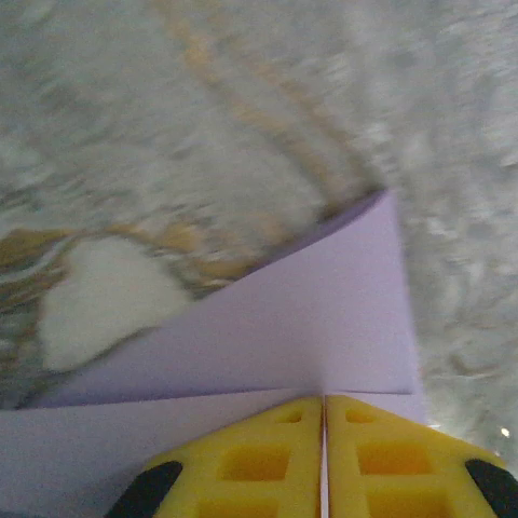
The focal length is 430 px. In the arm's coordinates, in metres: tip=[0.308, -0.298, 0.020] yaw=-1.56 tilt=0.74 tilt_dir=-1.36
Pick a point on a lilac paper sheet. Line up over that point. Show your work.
Lilac paper sheet: pixel (316, 323)
Spot straight below the gripper: (310, 410)
Gap right in the picture: about -0.001 m
Gap up in the picture: about 0.024 m
Picture right, in the arm's axes = (cos(yaw), sin(yaw)) = (cos(-1.56), sin(-1.56)) = (0.011, -1.000)
Picture up, in the arm's axes = (-sin(yaw), cos(yaw)) = (1.000, 0.011)
Move = gap right * picture right + gap up * picture up = -0.001 * (0.011, -1.000) + 0.024 * (1.000, 0.011) = (0.024, 0.001) m
Target = tip + move = (0.308, -0.298) + (0.024, 0.001) = (0.332, -0.297) m
Distance to move = sqrt(0.024^2 + 0.001^2) = 0.024 m
Already lined up (within 0.02 m)? 0.024 >= 0.02, so no
